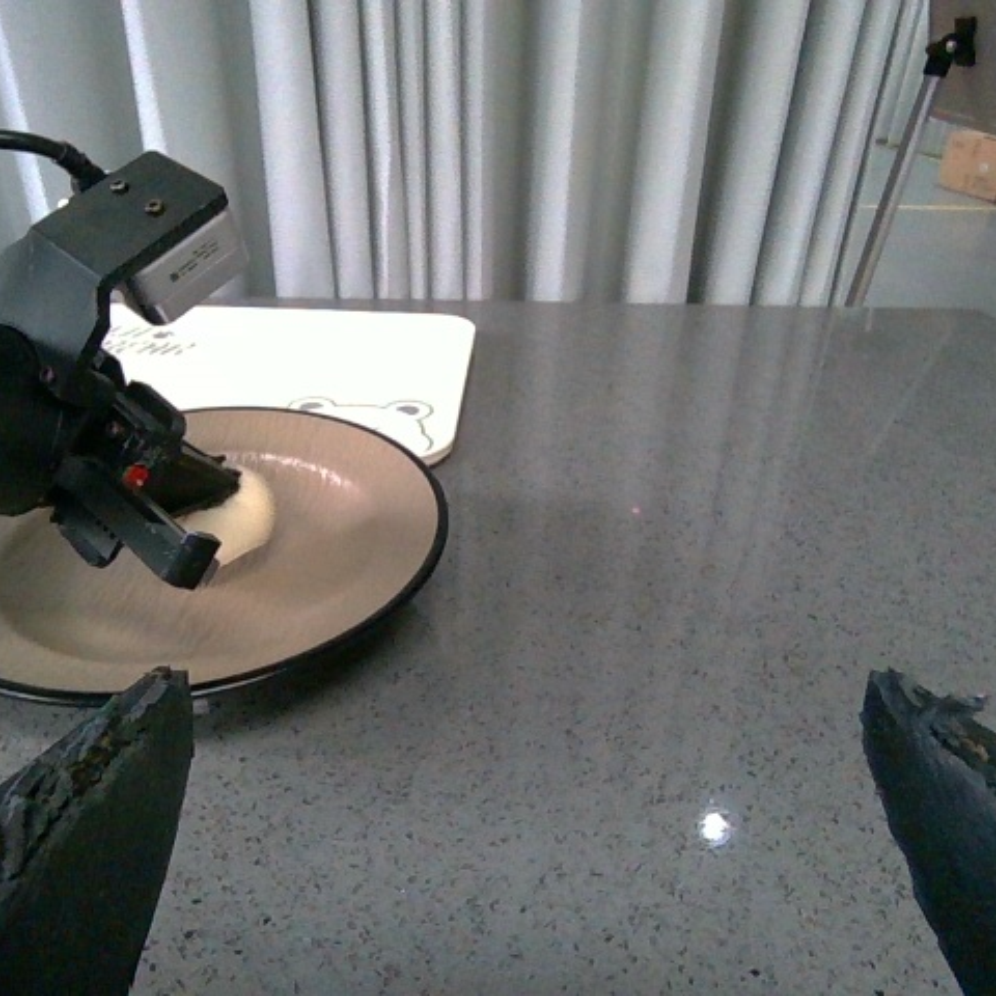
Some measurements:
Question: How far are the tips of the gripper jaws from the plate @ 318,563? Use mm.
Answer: 283 mm

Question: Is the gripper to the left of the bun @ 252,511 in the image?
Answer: no

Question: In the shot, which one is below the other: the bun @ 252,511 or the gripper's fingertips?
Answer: the gripper's fingertips

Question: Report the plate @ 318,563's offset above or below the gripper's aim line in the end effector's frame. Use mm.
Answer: 140 mm down

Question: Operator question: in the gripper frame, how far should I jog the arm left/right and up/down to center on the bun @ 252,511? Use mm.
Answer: 89 mm left / 106 mm down

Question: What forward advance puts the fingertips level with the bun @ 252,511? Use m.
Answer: 0.226 m

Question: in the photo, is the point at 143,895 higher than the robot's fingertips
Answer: no

